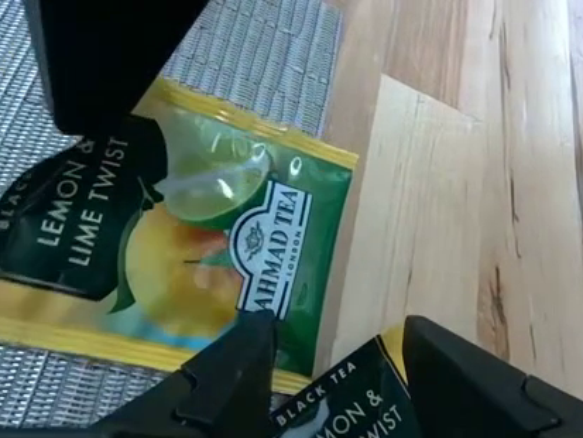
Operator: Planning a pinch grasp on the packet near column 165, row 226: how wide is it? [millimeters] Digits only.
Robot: 67
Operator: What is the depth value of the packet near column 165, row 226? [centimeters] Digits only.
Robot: 9.5
